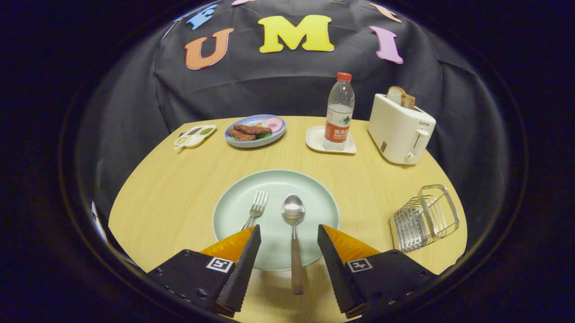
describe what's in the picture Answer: A gripper's view of a light wood table set with plates, cutlery, a bottle, a toaster and a wire rack, with colorful letters on a dark cloth behind.
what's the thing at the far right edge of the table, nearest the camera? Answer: It's a silver metal wire rack or basket.
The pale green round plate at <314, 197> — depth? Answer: 25.1cm
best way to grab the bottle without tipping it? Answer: grip it gently around the middle
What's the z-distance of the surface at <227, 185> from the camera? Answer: 28.9cm
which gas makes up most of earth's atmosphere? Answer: nitrogen
